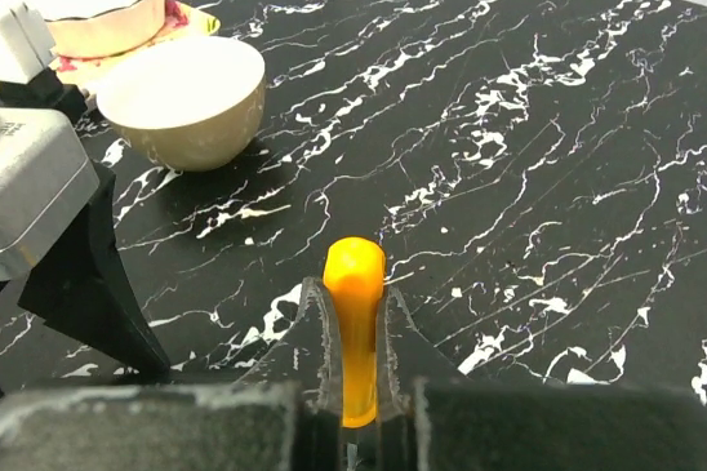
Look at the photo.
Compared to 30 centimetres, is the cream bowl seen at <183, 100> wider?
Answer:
no
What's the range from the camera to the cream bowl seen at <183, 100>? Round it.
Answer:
around 0.39 metres
